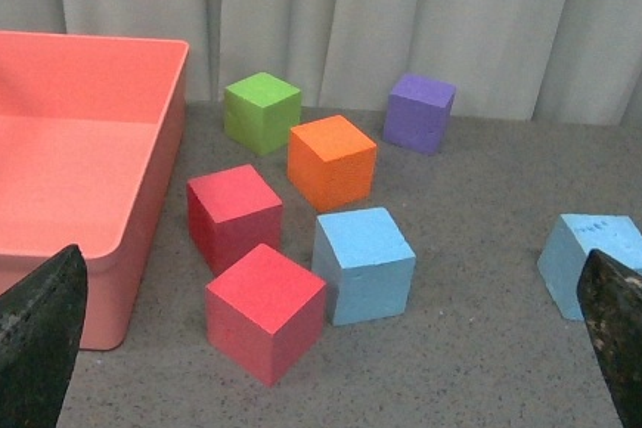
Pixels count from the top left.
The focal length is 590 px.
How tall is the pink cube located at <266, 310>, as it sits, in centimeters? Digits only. 6.0
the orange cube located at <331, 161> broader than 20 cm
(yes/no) no
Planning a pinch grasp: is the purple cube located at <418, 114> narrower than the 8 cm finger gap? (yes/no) yes
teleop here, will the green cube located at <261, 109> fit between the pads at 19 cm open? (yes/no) yes
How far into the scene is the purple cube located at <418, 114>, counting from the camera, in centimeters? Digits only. 63.5
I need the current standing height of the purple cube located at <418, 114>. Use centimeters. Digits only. 6.5
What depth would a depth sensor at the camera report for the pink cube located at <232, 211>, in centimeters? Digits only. 46.4
